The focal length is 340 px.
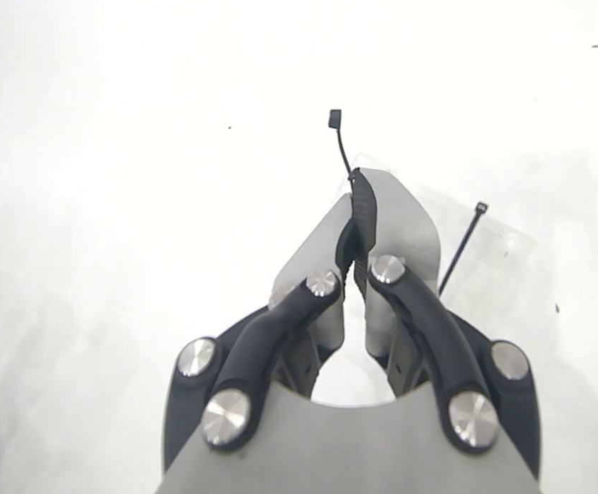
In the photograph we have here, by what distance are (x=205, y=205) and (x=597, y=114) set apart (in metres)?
0.255

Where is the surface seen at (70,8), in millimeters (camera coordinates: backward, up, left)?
(-340, 245, 229)

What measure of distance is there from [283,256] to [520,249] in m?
0.144

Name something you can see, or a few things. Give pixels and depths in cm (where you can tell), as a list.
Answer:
- spare tie (461, 249)
- zip tie (342, 145)
- table (114, 51): 30.9 cm

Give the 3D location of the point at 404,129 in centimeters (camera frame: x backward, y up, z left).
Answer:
(-17.8, 7.2, -6.5)

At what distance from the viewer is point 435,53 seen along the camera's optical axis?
16.4 cm

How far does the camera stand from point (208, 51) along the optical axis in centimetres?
25.2

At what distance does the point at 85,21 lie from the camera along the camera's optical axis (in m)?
0.330

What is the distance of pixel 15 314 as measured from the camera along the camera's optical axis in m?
0.381

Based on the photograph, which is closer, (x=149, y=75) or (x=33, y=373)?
(x=149, y=75)

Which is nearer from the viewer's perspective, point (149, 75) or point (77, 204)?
point (149, 75)

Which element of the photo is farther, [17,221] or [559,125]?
[17,221]

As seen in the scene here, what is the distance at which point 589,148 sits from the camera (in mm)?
131

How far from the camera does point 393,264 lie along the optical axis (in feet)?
0.256

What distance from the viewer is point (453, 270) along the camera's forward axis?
0.559ft

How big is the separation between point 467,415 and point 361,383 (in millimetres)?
150

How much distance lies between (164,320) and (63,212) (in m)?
0.161

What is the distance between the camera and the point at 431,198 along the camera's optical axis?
0.570 ft
